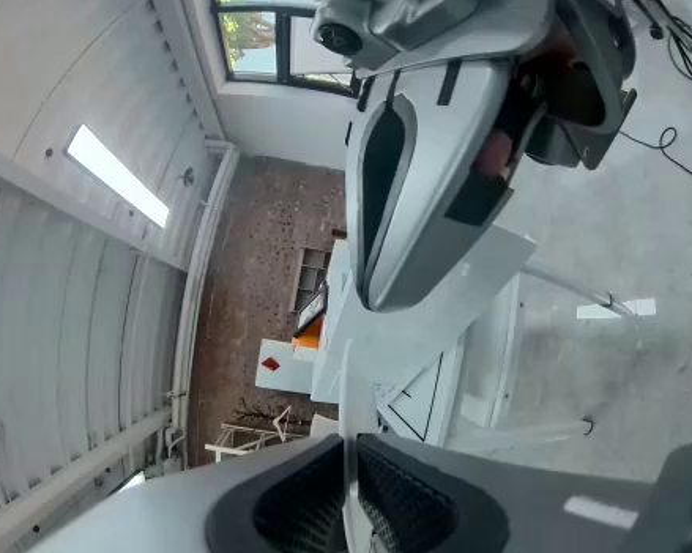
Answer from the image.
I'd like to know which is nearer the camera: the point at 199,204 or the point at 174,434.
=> the point at 174,434
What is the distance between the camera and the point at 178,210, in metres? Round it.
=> around 2.6 metres
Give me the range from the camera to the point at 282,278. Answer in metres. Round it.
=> around 3.2 metres
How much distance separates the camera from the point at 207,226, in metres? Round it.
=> around 2.7 metres
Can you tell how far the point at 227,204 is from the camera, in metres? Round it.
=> around 3.2 metres
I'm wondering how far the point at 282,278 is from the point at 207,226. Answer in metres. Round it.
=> around 1.2 metres
